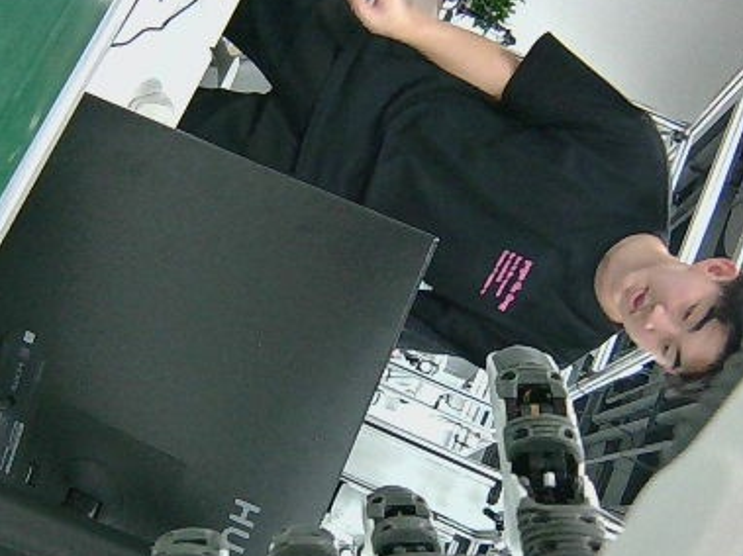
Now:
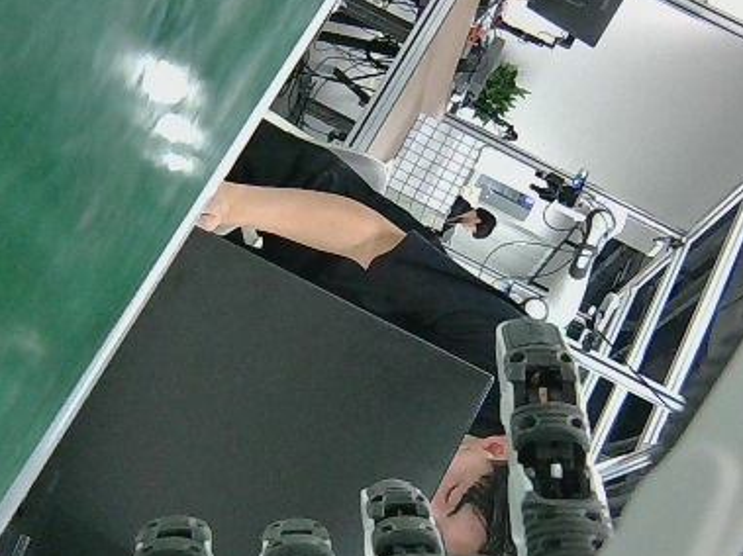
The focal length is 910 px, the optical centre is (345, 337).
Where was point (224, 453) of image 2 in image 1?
[194, 330]
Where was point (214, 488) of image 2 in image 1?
[188, 363]
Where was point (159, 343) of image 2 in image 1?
[125, 232]
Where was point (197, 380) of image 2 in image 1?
[163, 264]
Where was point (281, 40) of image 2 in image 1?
out of view
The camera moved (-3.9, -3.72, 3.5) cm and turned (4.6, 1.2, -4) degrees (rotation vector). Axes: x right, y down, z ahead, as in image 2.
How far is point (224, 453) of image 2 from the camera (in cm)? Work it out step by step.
Match in image 1: (194, 330)
Lens distortion: small
Corrected for the turn = (194, 330) rotated by (-4.6, -1.2, 4) degrees = (172, 392)
Disparity in y = 392 - 453 = -61 px
Pixels from centre = 392 - 337 = 55 px
Depth = (focal length * move down - pixels from centre * move ahead) / disparity = (910 * (-3.72) - 55 * 3.5) / (-61) = (-3385.2 - 192.5) / (-61) = -3577.7 / (-61) = 58.7 cm
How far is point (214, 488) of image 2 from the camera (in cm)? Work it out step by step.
Match in image 1: (188, 363)
Lens distortion: small
Corrected for the turn = (188, 363) rotated by (-4.6, -1.2, 4) degrees = (163, 425)
Disparity in y = 425 - 488 = -63 px
Pixels from centre = 425 - 337 = 88 px
Depth = (focal length * move down - pixels from centre * move ahead) / disparity = (910 * (-3.72) - 88 * 3.5) / (-63) = (-3385.2 - 308) / (-63) = -3693.2 / (-63) = 58.6 cm
